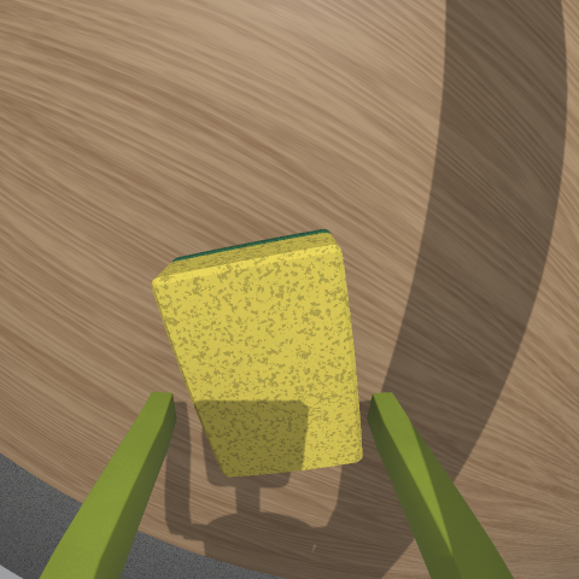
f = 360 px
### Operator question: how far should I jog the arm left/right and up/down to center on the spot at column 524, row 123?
Right: 4 in, up: 5 in

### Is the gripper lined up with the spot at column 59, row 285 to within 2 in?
No

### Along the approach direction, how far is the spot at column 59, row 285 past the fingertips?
1 in

